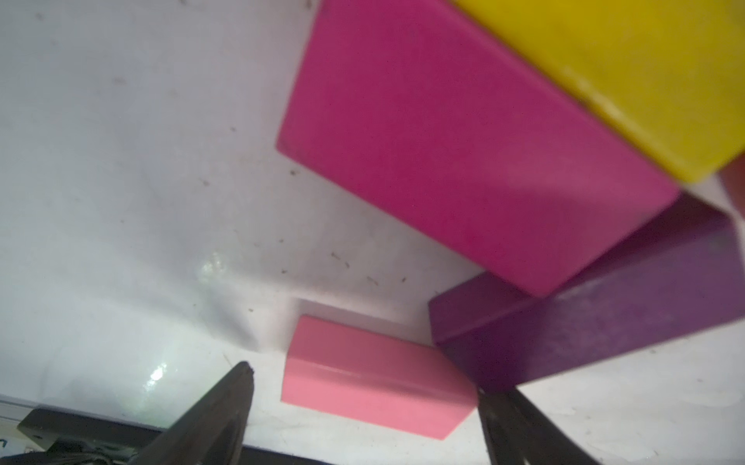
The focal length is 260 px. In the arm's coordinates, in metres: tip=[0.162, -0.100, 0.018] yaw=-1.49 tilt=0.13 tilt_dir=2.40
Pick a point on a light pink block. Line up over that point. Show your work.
Light pink block: at (375, 374)
Spot straight below the gripper: (366, 377)
Offset right in the image: about 0.003 m
Offset up in the image: about 0.018 m
Image right, in the arm's axes = (cos(yaw), sin(yaw)) = (cos(-1.49), sin(-1.49)) = (0.081, -0.997)
Image up, in the arm's axes = (-sin(yaw), cos(yaw)) = (0.997, 0.081)
Move = offset right * image right + offset up * image up = 0.003 * (0.081, -0.997) + 0.018 * (0.997, 0.081) = (0.018, -0.002) m
Target = tip + move = (0.162, -0.100) + (0.018, -0.002) = (0.180, -0.102) m
Distance to move = sqrt(0.018^2 + (-0.002)^2) = 0.018 m
Lined up before the move (within 0.02 m)? 0.018 < 0.02, so yes
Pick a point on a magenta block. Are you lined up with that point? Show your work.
Magenta block: at (463, 153)
Spot straight below the gripper: (366, 377)
Offset right in the image: about 0.017 m
Offset up in the image: about 0.081 m
Image right, in the arm's axes = (cos(yaw), sin(yaw)) = (cos(-1.49), sin(-1.49)) = (0.081, -0.997)
Image up, in the arm's axes = (-sin(yaw), cos(yaw)) = (0.997, 0.081)
Move = offset right * image right + offset up * image up = 0.017 * (0.081, -0.997) + 0.081 * (0.997, 0.081) = (0.082, -0.010) m
Target = tip + move = (0.162, -0.100) + (0.082, -0.010) = (0.244, -0.110) m
Distance to move = sqrt(0.082^2 + (-0.010)^2) = 0.083 m
Lined up (within 0.02 m)? 0.083 >= 0.02, so no
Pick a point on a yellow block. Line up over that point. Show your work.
Yellow block: at (625, 69)
Spot straight below the gripper: (366, 377)
Offset right in the image: about 0.034 m
Offset up in the image: about 0.092 m
Image right, in the arm's axes = (cos(yaw), sin(yaw)) = (cos(-1.49), sin(-1.49)) = (0.081, -0.997)
Image up, in the arm's axes = (-sin(yaw), cos(yaw)) = (0.997, 0.081)
Move = offset right * image right + offset up * image up = 0.034 * (0.081, -0.997) + 0.092 * (0.997, 0.081) = (0.094, -0.026) m
Target = tip + move = (0.162, -0.100) + (0.094, -0.026) = (0.256, -0.126) m
Distance to move = sqrt(0.094^2 + (-0.026)^2) = 0.098 m
Lined up before the move (within 0.02 m)? 0.098 >= 0.02, so no
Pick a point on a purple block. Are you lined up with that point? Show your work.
Purple block: at (604, 322)
Spot straight below the gripper: (366, 377)
Offset right in the image: about 0.053 m
Offset up in the image: about 0.048 m
Image right, in the arm's axes = (cos(yaw), sin(yaw)) = (cos(-1.49), sin(-1.49)) = (0.081, -0.997)
Image up, in the arm's axes = (-sin(yaw), cos(yaw)) = (0.997, 0.081)
Move = offset right * image right + offset up * image up = 0.053 * (0.081, -0.997) + 0.048 * (0.997, 0.081) = (0.052, -0.049) m
Target = tip + move = (0.162, -0.100) + (0.052, -0.049) = (0.214, -0.149) m
Distance to move = sqrt(0.052^2 + (-0.049)^2) = 0.071 m
Lined up (within 0.02 m)? 0.071 >= 0.02, so no
